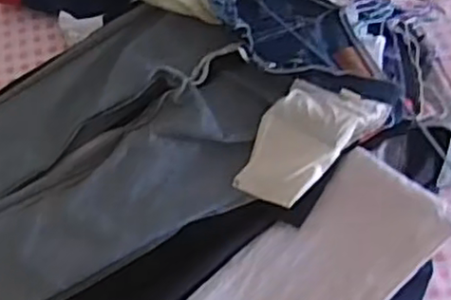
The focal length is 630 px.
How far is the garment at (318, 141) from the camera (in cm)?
93.6
